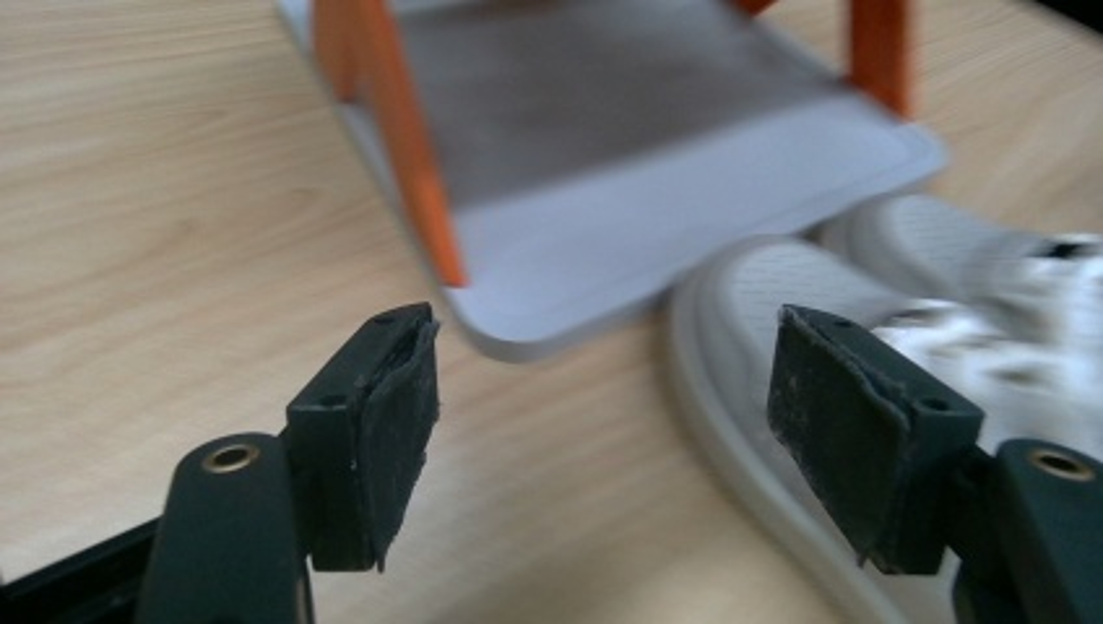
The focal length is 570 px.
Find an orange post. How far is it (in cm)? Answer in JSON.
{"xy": [877, 66], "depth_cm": 27.0}
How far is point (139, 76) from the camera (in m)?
0.248
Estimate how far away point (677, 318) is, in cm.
17.6
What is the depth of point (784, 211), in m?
0.229
